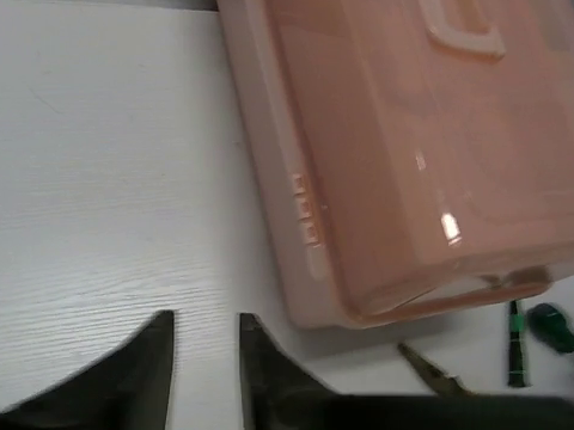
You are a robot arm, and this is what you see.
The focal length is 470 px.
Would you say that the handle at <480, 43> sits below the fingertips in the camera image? no
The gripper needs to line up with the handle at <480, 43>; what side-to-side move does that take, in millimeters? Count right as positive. 171
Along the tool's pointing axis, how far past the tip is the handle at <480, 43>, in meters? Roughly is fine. 0.23
